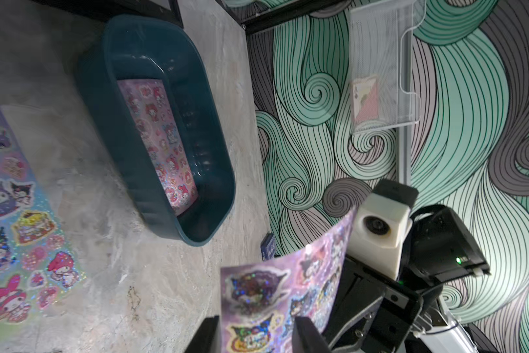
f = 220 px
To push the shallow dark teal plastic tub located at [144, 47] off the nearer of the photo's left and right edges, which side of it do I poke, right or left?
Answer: right
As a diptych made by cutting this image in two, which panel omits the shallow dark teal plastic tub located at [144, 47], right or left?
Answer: right
